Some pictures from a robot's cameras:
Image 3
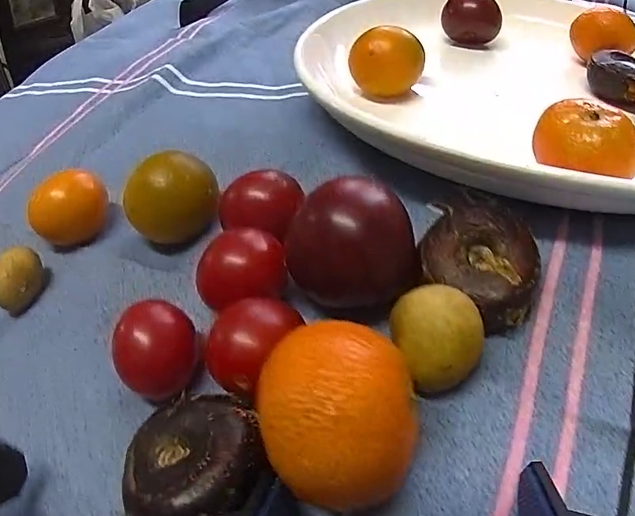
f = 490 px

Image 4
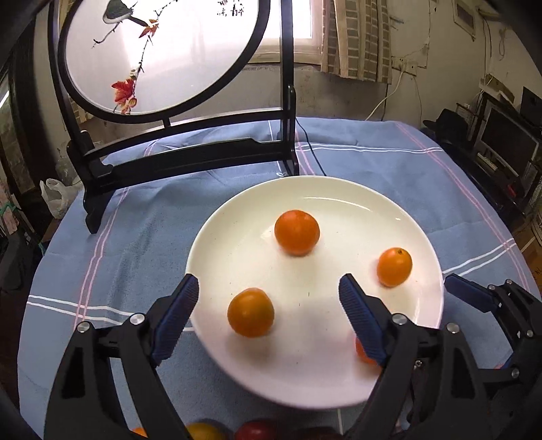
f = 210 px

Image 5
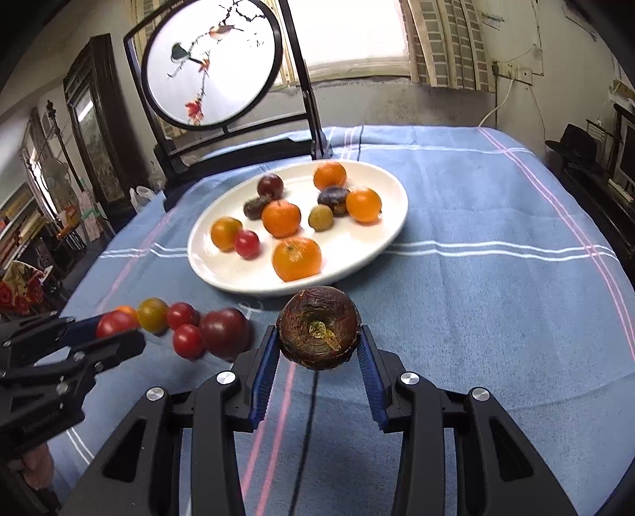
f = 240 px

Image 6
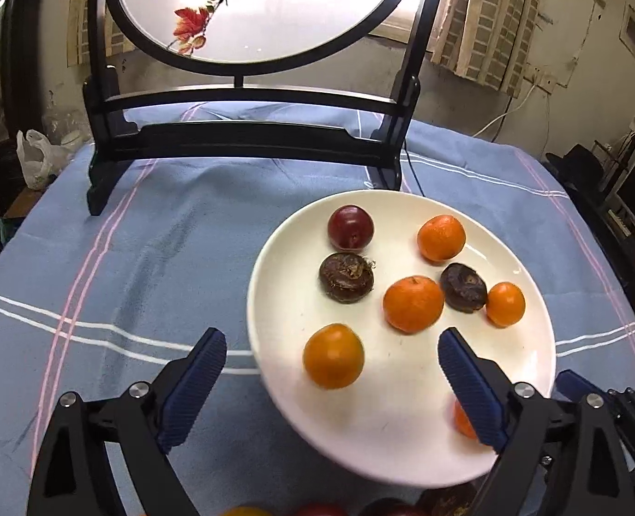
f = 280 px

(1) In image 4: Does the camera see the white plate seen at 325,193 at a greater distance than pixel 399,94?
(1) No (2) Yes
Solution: 1
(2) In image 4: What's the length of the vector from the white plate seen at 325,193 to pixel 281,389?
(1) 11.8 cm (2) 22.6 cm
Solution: 2
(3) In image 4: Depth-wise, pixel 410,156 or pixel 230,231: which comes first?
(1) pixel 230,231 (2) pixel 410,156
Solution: 1
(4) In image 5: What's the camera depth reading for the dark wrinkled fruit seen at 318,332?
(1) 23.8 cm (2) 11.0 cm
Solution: 2
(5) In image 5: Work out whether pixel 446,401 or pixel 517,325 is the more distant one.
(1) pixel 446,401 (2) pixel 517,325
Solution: 2
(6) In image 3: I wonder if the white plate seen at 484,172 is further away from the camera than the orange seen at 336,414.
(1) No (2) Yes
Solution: 2
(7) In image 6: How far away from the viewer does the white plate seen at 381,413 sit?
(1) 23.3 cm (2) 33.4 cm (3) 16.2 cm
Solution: 3
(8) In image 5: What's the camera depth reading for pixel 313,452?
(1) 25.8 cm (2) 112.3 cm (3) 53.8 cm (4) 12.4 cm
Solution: 4
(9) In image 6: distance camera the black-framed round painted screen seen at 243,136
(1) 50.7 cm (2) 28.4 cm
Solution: 2
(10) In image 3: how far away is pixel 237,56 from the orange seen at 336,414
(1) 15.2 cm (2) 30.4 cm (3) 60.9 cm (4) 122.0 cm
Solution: 2
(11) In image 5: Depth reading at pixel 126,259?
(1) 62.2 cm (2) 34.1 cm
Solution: 2
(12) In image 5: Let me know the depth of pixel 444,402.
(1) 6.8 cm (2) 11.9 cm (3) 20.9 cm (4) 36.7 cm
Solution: 1
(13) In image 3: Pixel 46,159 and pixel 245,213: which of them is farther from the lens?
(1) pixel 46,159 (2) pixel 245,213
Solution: 1
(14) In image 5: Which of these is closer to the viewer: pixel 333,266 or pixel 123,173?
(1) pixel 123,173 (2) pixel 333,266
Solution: 2
